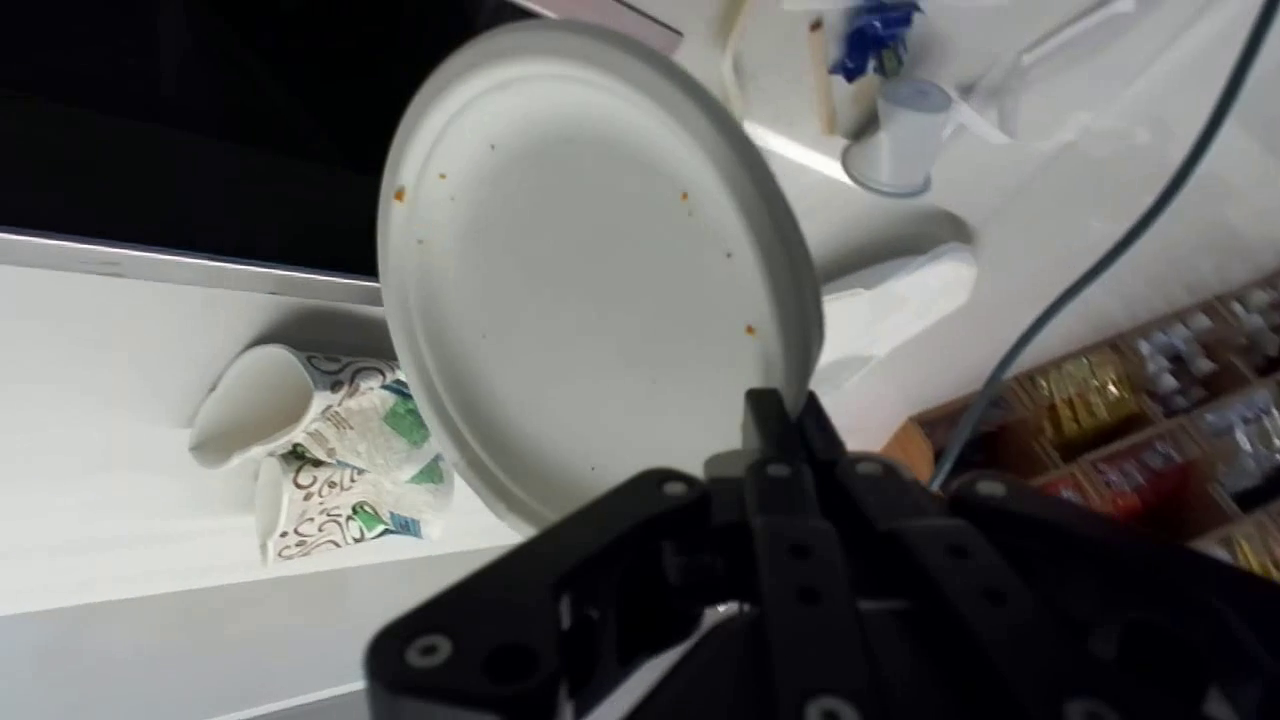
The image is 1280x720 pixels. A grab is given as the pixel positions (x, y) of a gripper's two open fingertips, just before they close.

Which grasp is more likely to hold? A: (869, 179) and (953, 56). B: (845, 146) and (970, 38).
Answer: A

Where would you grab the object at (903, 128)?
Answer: [[848, 185], [957, 57]]

